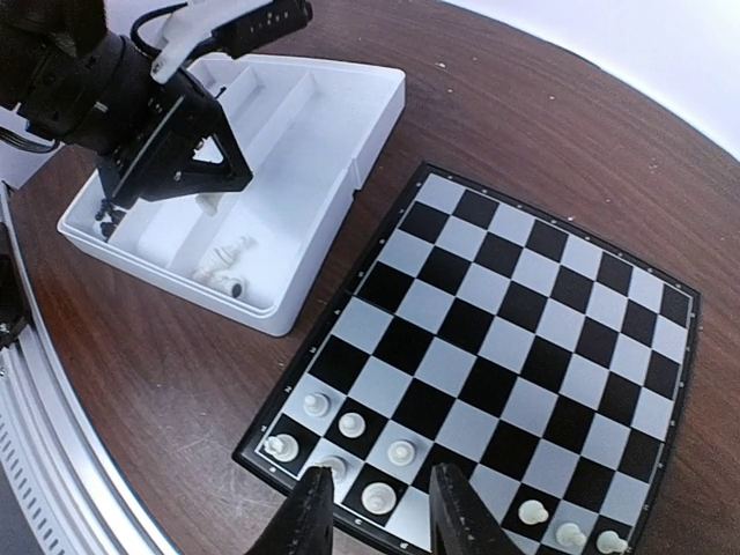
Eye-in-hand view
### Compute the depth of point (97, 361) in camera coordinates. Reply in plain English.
From where the picture was taken, point (97, 361) is about 0.278 metres away.

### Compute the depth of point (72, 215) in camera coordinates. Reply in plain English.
From where the picture was taken, point (72, 215) is about 0.308 metres away.

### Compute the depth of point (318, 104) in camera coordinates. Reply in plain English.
From where the picture was taken, point (318, 104) is about 0.397 metres away.

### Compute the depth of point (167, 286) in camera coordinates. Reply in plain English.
From where the picture was taken, point (167, 286) is about 0.288 metres away.

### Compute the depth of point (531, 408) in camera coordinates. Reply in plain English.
From where the picture was taken, point (531, 408) is about 0.233 metres away.

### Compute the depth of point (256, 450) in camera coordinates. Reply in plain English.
From where the picture was taken, point (256, 450) is about 0.230 metres away.

